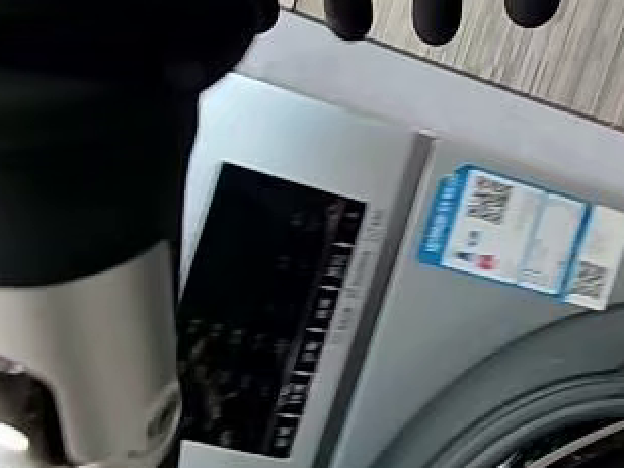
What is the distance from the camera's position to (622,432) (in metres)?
0.340

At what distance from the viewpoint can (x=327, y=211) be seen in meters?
0.356

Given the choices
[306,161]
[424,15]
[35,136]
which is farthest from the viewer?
[306,161]

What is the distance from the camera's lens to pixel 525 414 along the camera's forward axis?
1.312 ft

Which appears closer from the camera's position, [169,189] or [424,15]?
[169,189]

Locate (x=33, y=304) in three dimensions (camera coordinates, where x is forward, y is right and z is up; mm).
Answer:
(64, -26, -7)

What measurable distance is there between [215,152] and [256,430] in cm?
16.1

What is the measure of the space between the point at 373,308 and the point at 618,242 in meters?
0.157

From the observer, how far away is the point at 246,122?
34.4 cm

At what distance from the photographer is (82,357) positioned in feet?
0.229

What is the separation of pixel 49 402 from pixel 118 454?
0.045 feet

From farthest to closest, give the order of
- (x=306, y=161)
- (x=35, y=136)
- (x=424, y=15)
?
(x=306, y=161), (x=424, y=15), (x=35, y=136)

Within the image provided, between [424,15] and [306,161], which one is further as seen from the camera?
[306,161]

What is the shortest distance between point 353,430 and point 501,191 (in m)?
0.166

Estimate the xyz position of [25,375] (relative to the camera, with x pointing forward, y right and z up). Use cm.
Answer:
(6.9, -2.9, -1.4)

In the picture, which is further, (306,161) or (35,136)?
(306,161)

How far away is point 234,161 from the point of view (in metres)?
0.347

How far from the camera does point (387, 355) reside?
1.246 feet

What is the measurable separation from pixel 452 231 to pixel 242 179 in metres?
0.124

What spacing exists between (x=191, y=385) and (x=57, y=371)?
31.2 cm

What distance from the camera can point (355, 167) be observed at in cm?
35.2

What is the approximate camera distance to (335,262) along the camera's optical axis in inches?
14.30

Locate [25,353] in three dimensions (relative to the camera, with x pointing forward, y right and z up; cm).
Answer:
(6.8, -2.8, -1.2)
